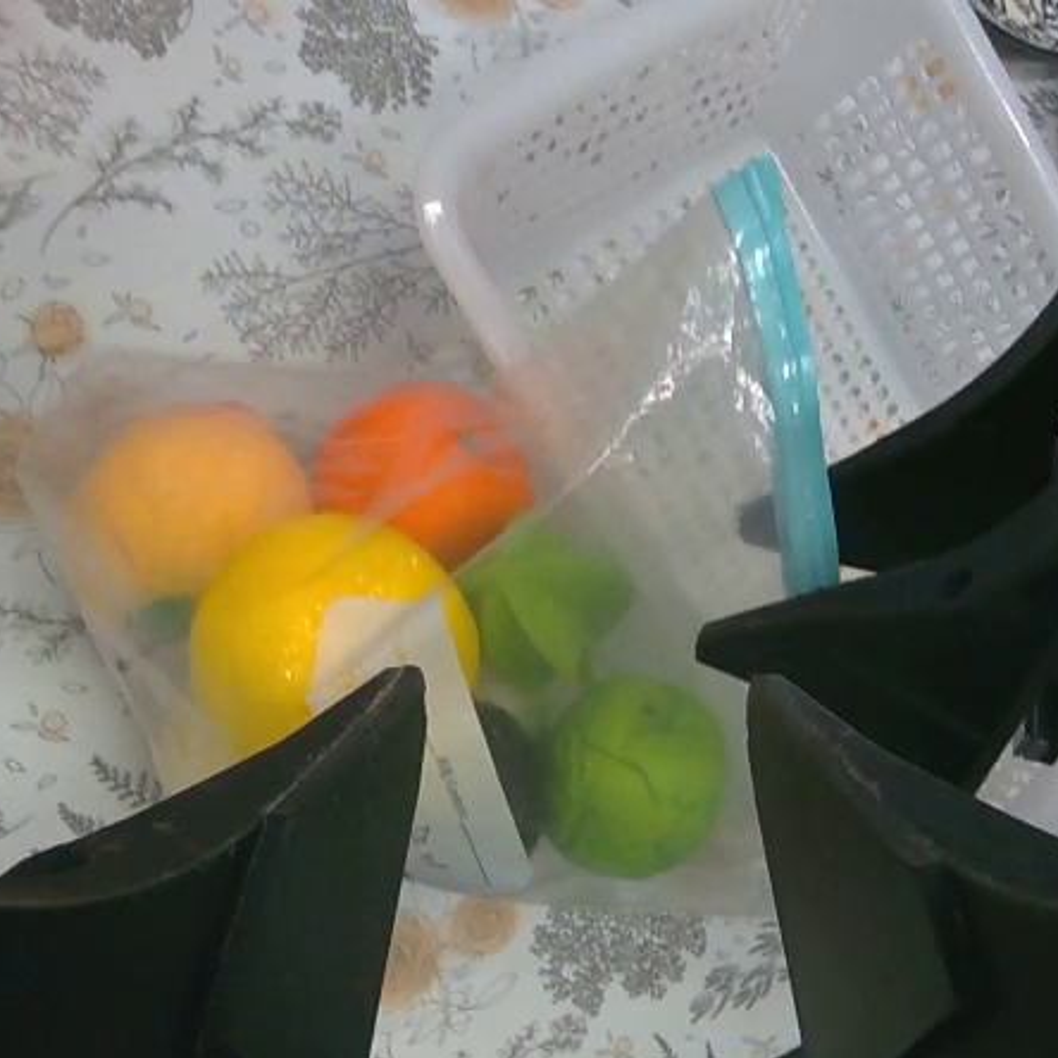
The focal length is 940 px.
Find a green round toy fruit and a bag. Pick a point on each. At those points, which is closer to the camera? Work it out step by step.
Green round toy fruit: at (639, 749), depth: about 30.2 cm
Bag: at (268, 534), depth: about 25.7 cm
Depths: 25.7 < 30.2
Answer: bag
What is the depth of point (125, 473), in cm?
27.4
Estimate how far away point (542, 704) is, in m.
0.297
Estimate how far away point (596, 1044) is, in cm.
41.2
